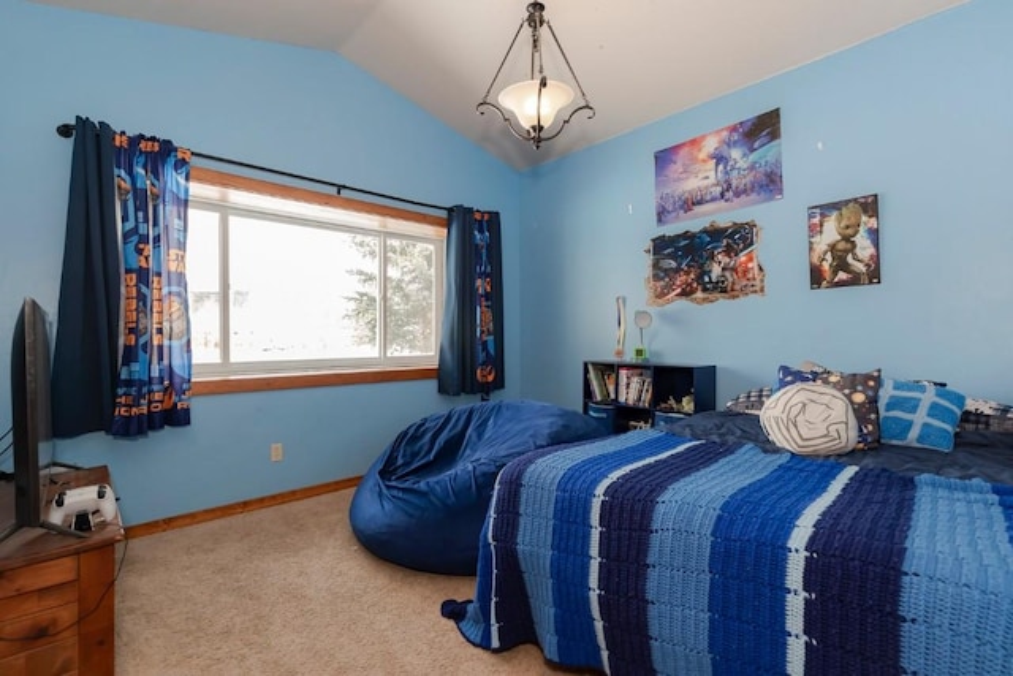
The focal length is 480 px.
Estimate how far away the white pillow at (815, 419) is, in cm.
177.4
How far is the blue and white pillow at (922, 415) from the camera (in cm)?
194.6
